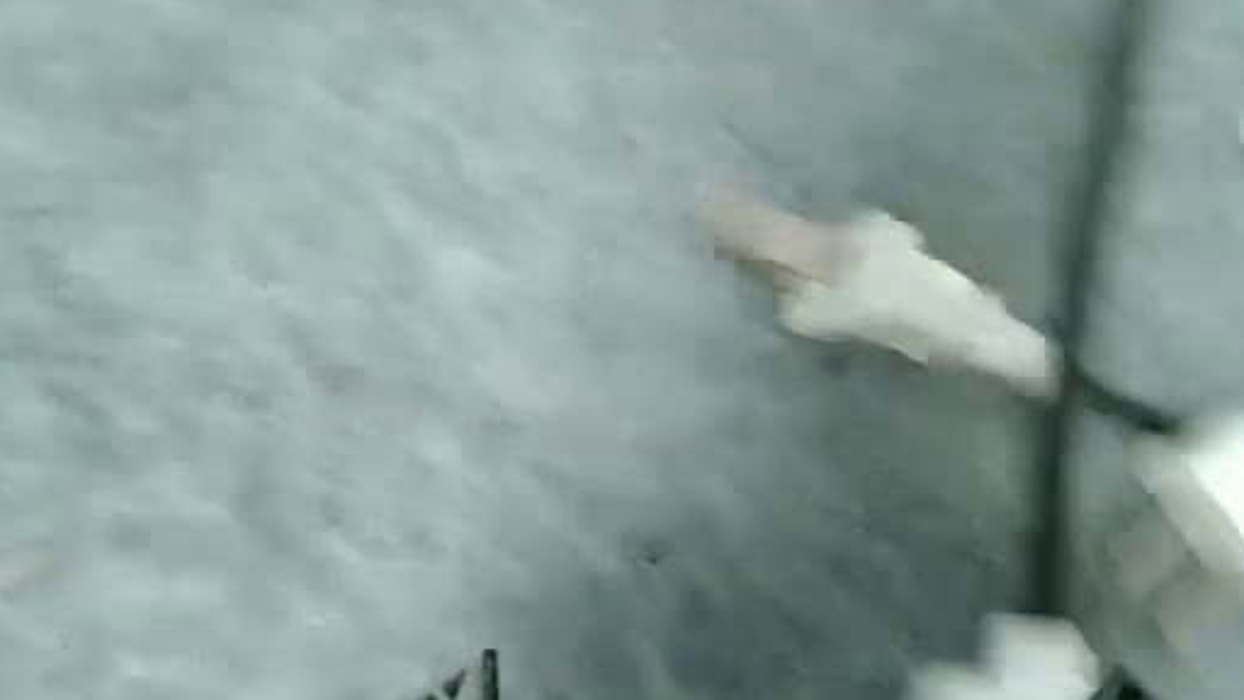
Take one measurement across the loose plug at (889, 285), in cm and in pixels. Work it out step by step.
Physical size ≈ 4.4 cm
Opposite edges: (715, 239), (1024, 321)
Size in pixels = √((1024 − 715)² + (321 − 239)²) = 320 px
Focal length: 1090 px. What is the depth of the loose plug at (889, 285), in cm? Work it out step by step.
Depth = focal length × physical size ÷ size in pixels = 1090 × 4.4 ÷ 320 = 15.0 cm
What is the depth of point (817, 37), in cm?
16.3
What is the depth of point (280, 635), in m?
0.150
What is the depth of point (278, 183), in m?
0.155
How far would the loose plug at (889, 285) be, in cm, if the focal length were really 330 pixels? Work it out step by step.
Depth = focal length × physical size ÷ size in pixels = 330 × 4.4 ÷ 320 = 4.5 cm
